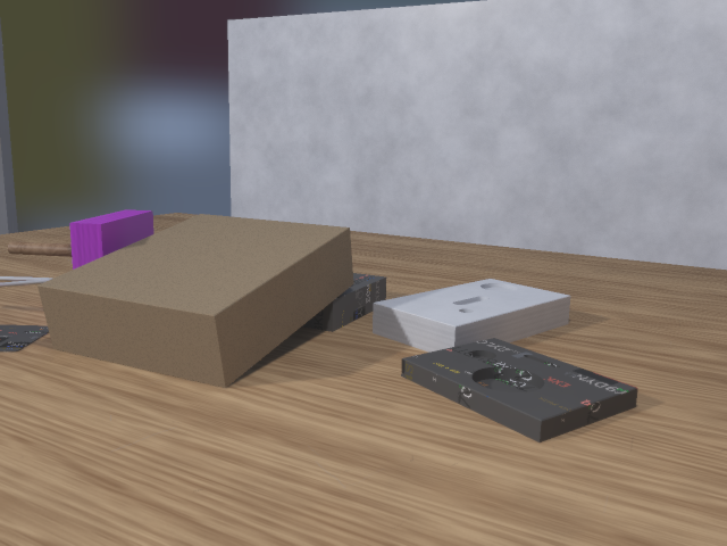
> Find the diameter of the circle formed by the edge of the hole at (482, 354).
16mm
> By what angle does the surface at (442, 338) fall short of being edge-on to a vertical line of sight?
0°
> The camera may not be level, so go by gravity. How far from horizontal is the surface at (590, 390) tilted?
0°
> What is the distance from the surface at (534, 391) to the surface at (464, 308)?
120mm
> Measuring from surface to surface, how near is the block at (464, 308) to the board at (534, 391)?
4mm
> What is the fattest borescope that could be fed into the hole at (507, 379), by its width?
37mm
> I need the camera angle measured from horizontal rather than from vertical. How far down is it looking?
12°
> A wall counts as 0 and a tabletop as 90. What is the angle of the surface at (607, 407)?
0°
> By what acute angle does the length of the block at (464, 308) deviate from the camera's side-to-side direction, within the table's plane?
42°
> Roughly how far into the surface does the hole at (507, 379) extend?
7mm
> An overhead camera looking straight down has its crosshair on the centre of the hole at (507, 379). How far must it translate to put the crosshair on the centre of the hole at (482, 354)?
40mm
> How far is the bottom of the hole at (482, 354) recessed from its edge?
4mm
